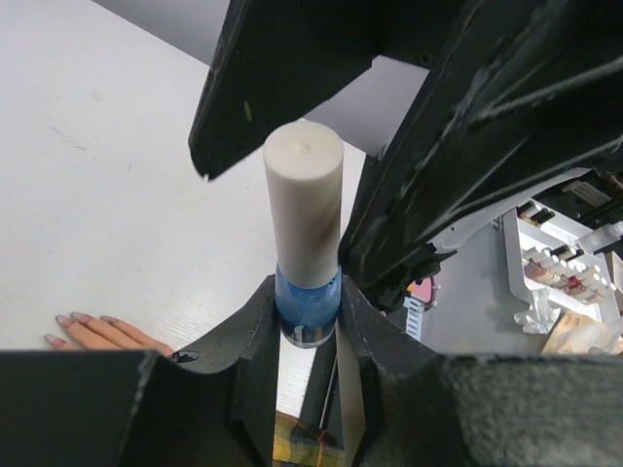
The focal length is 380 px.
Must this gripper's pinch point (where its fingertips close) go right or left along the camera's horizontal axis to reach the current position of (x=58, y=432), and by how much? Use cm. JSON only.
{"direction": "left", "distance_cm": 1.8}

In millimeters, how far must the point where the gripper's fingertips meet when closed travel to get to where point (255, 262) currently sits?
415

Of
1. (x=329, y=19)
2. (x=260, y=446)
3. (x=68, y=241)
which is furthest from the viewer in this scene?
(x=68, y=241)

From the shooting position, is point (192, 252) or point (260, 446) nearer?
point (260, 446)

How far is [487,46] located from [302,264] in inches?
2.37

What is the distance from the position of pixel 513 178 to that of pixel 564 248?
33.75 inches

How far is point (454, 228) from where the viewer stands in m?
0.48

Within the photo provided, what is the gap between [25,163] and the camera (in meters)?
0.48

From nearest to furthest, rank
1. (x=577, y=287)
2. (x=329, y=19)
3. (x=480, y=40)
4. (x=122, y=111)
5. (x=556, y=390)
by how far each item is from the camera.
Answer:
(x=556, y=390) < (x=480, y=40) < (x=329, y=19) < (x=122, y=111) < (x=577, y=287)

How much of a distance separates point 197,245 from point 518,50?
50.6 cm

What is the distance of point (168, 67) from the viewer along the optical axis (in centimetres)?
66.0

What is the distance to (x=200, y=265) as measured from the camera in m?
0.52

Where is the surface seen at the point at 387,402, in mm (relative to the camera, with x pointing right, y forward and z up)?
(10, 50, -21)

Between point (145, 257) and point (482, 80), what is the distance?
1.624 ft

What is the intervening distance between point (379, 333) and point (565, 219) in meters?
0.98

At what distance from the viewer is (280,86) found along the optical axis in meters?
0.11

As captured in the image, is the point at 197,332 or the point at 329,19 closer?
the point at 329,19

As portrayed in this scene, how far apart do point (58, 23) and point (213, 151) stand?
0.71 meters

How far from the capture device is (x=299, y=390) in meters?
0.50

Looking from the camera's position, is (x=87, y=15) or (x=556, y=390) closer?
(x=556, y=390)

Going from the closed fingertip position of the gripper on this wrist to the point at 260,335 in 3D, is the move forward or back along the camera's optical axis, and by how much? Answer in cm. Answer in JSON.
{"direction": "back", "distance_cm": 6.0}

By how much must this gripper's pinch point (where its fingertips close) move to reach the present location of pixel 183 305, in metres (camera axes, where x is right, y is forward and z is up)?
(-0.164, 0.335, -0.067)

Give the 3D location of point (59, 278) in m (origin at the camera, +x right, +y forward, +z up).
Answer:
(-0.295, 0.439, -0.046)

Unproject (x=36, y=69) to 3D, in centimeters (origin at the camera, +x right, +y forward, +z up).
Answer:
(-40.5, 55.2, 24.8)

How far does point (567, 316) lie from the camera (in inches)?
29.00

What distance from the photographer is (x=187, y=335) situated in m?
0.47

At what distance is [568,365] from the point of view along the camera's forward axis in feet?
0.11
